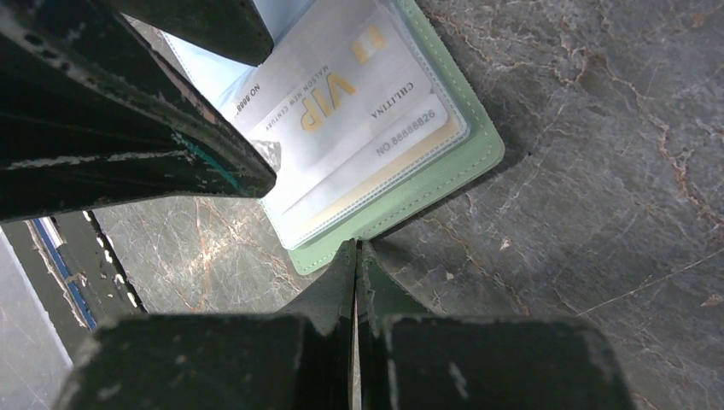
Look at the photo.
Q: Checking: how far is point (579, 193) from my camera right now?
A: 0.116 m
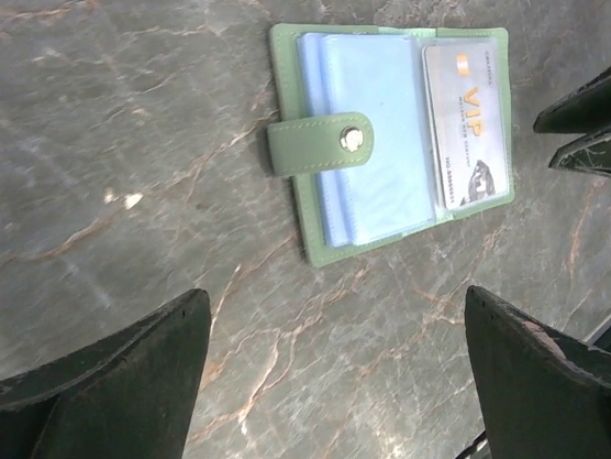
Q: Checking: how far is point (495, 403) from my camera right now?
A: 0.114 m
